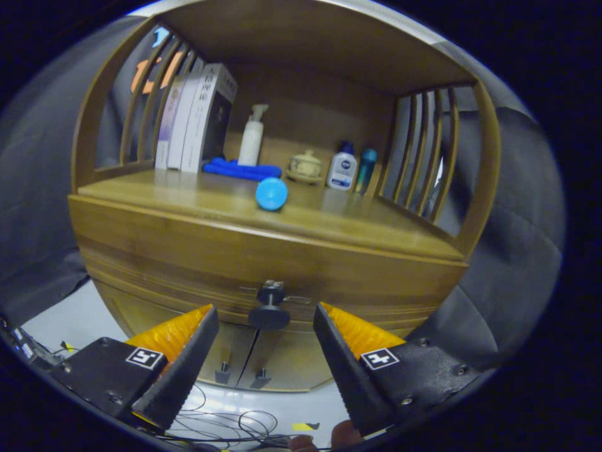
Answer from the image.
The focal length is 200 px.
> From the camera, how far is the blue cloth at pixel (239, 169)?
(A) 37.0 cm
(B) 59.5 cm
A
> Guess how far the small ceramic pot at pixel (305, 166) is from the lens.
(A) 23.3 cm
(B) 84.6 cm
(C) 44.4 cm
C
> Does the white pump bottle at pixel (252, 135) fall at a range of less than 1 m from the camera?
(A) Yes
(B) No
A
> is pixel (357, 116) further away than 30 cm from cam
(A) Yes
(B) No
A
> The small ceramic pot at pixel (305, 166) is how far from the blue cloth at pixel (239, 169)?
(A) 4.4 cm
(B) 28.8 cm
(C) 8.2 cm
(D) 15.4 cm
D
